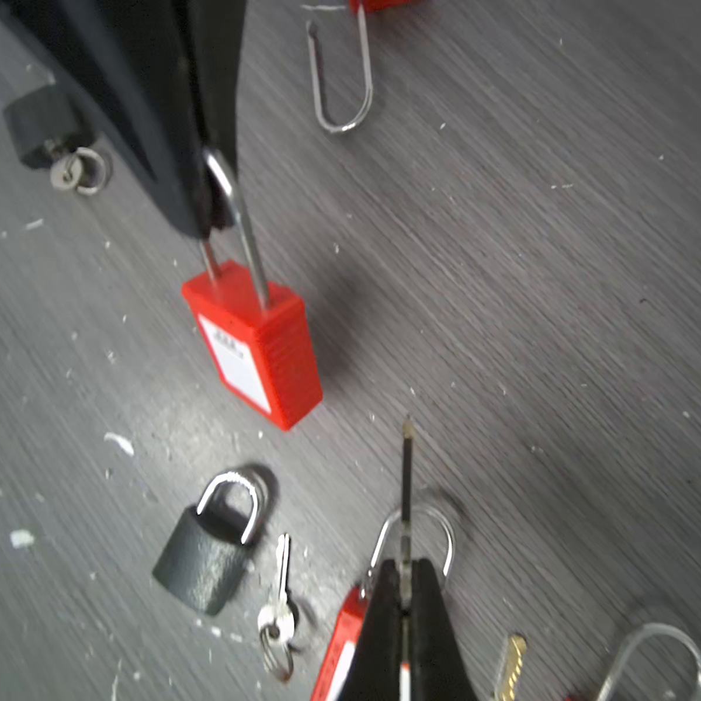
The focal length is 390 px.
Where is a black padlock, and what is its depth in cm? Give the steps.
Pixel: (206, 553)
Endpoints: (180, 518), (251, 556)
Apparent size = √((251 − 180)² + (556 − 518)²) = 81 px
Physical size ≈ 3.2 cm
Depth = focal length × physical size ÷ apparent size = 390 × 3.2 ÷ 81 = 15.4 cm
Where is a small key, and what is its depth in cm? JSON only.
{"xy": [276, 614], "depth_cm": 16.1}
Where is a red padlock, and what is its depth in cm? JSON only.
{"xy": [249, 312], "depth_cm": 11.5}
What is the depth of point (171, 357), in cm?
18.0
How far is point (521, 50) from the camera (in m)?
0.178
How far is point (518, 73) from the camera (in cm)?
17.7
